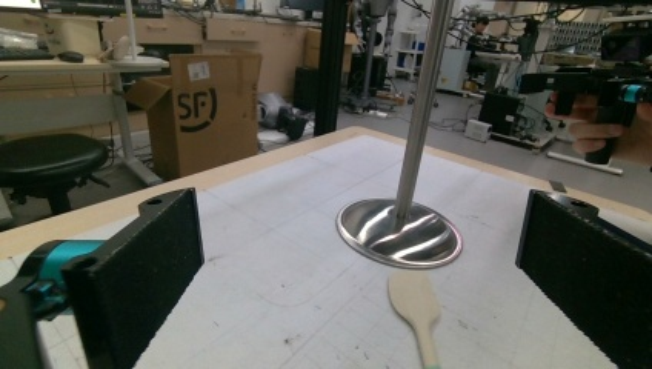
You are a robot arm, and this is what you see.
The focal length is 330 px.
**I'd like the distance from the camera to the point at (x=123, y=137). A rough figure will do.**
Its depth is about 1.79 m.

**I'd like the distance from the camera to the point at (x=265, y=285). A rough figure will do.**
Its depth is about 0.30 m.

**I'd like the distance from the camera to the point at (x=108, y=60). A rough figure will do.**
Its depth is about 1.32 m.

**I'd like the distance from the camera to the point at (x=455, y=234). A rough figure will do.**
Its depth is about 0.40 m.

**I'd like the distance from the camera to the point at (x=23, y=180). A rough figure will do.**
Its depth is about 0.92 m.

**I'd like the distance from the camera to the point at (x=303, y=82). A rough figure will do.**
Its depth is about 3.34 m.

